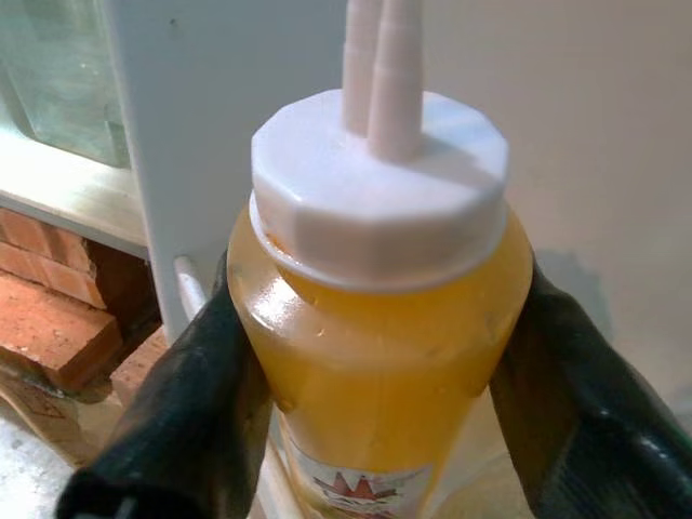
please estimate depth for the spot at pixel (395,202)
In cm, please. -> 5.4 cm
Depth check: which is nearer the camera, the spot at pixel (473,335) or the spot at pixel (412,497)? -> the spot at pixel (473,335)
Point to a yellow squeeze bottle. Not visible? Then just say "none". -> (377,324)
